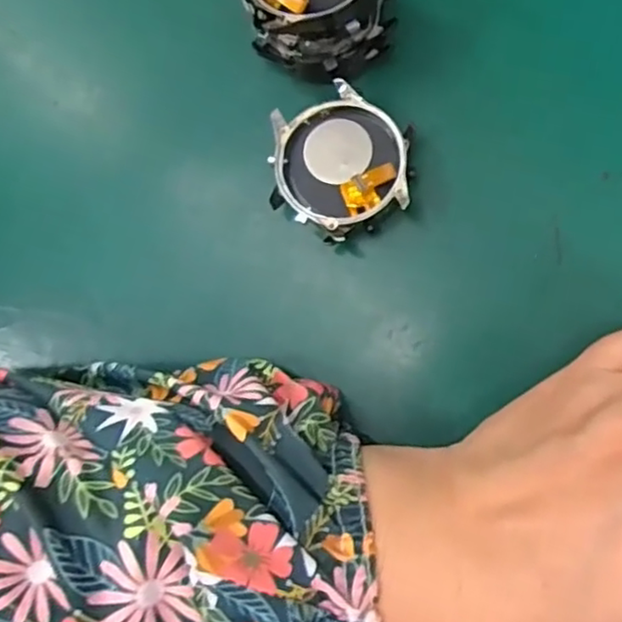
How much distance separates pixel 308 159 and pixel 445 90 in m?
0.060

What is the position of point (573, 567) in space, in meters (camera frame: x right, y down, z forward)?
(0.065, 0.062, 0.153)

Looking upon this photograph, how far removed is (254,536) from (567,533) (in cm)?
7.7

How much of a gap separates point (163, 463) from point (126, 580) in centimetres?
2.8

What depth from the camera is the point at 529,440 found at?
0.578 ft

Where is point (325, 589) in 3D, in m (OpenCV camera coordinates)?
(0.006, 0.066, 0.165)

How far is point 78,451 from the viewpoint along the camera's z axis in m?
0.188

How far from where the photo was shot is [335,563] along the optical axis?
0.169 m

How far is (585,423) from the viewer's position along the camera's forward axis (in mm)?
170

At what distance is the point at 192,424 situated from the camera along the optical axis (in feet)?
0.621

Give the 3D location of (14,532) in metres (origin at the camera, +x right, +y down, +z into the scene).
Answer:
(-0.068, 0.052, 0.178)

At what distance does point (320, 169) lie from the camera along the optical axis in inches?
8.92

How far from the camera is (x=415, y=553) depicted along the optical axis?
17.0cm

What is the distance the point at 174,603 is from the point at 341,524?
0.044 metres

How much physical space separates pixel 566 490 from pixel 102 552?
0.385 feet

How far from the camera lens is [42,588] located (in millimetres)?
177

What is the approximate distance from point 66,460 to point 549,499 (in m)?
0.125

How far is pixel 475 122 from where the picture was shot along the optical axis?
0.745 feet
